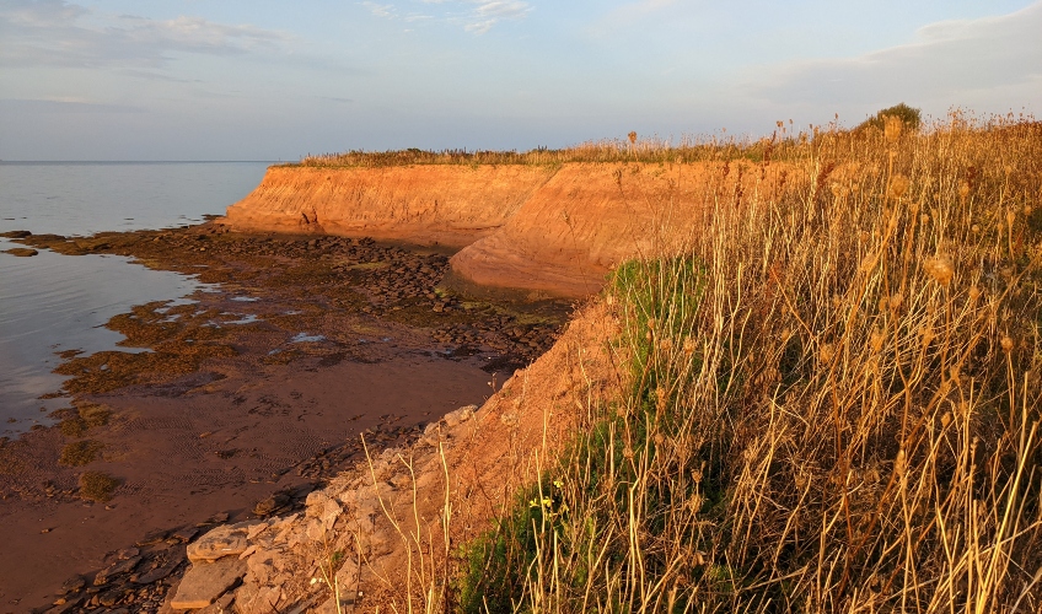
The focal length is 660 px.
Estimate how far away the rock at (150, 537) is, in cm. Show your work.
Edge pixels: (135, 544), (170, 532)
Physical size ≈ 41.7 cm
Size in the image = √((170 - 135)² + (544 - 532)²) = 37 px
Depth = focal length × physical size / size in the image = 660 × 41.7 / 37 = 743.8 cm
